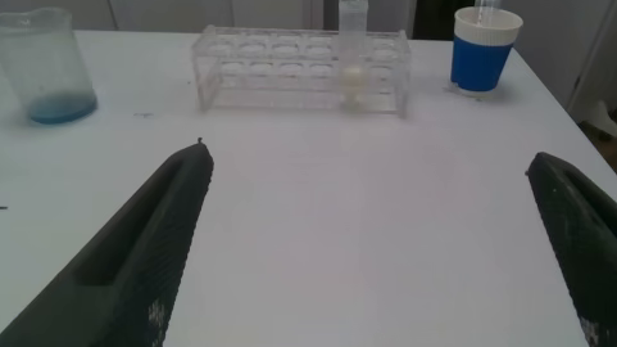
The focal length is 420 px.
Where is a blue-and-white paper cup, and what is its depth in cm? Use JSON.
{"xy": [482, 43], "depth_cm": 47.8}
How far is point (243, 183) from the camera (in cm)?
38.6
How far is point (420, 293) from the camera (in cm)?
29.8
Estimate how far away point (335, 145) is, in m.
0.434
